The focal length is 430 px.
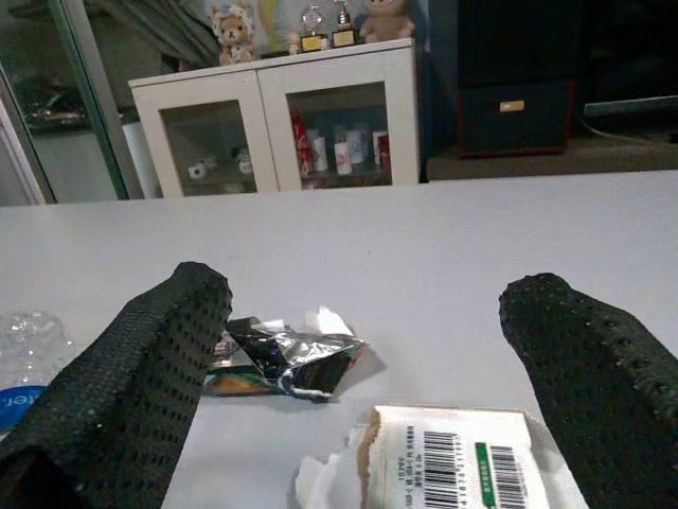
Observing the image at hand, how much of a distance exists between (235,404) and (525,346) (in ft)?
0.519

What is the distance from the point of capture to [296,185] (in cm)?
107.0

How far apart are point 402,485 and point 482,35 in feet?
3.006

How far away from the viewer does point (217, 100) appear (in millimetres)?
1026

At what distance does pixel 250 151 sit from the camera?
1.061 metres

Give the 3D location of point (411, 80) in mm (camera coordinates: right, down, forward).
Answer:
(158, -363, 902)

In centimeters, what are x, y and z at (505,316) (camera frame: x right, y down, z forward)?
(4.1, 1.6, 10.3)

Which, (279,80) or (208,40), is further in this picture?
(208,40)

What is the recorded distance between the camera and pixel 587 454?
7.4cm

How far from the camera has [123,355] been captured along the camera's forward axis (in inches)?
2.57

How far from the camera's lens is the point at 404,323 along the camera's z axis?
10.01 inches

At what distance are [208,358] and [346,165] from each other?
1000 millimetres

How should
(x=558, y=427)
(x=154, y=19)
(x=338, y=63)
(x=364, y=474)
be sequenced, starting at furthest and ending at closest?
1. (x=154, y=19)
2. (x=338, y=63)
3. (x=364, y=474)
4. (x=558, y=427)

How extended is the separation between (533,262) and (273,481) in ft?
0.738

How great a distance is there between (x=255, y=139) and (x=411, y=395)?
941 millimetres

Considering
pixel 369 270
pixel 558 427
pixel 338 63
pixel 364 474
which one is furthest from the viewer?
pixel 338 63

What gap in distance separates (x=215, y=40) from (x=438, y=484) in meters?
1.364

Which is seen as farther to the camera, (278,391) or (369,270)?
(369,270)

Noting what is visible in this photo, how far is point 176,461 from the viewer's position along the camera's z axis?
7.5cm

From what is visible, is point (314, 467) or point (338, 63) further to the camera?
point (338, 63)

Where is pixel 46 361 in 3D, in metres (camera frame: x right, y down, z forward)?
(-0.182, 0.069, 0.263)

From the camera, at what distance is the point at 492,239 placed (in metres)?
0.342

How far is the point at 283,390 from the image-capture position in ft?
0.698
